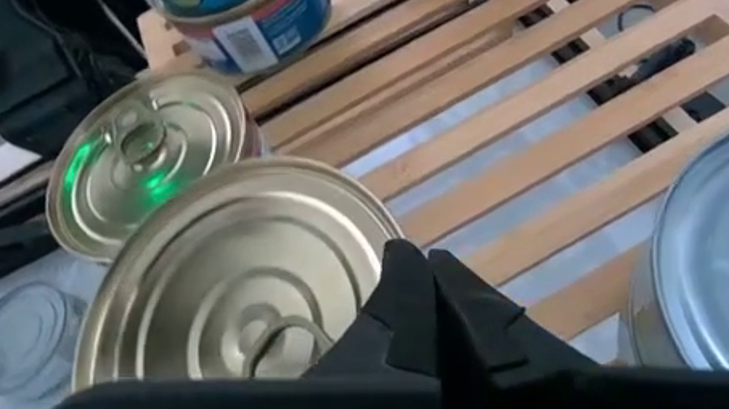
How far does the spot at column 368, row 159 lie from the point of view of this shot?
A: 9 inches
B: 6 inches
A
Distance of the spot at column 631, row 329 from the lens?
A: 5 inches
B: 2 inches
A
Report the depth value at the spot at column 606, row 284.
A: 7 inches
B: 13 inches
A
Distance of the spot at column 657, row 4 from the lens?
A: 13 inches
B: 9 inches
B
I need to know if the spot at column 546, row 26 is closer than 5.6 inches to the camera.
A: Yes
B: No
B
